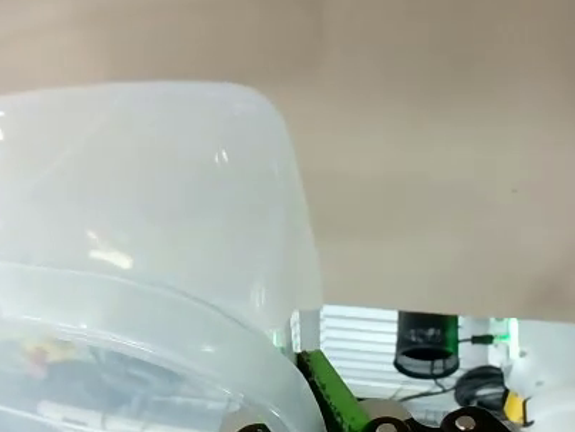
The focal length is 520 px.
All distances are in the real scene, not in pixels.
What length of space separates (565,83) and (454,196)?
0.356 ft

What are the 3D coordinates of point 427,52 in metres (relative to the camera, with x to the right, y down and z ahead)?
(0.075, -0.089, 0.264)

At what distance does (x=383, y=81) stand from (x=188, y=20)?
11.4cm

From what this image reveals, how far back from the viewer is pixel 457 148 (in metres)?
0.305

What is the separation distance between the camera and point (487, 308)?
0.412 meters

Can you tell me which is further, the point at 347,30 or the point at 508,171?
the point at 508,171

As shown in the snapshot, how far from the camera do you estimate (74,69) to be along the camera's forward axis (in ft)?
1.009

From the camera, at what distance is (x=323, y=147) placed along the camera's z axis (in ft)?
1.063

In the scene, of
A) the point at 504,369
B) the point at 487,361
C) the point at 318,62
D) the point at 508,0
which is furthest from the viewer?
the point at 487,361

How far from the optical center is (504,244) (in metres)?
0.355

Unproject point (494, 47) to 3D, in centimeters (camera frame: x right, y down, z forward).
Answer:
(11.0, -9.1, 25.2)

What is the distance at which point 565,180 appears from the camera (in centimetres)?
30.2

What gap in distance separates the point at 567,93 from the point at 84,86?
295mm

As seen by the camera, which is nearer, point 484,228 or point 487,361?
point 484,228

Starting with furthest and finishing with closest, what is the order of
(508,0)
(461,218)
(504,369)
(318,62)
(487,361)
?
(487,361), (504,369), (461,218), (318,62), (508,0)

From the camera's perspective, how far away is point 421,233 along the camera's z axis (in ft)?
1.189

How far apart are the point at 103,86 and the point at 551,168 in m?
0.290

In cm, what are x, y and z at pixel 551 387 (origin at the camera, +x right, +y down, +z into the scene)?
(28.1, 17.7, 47.8)

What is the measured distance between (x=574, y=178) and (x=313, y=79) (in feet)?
0.585

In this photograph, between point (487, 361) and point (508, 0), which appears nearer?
point (508, 0)

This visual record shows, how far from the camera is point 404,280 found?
405 mm

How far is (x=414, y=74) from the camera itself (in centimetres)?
27.5
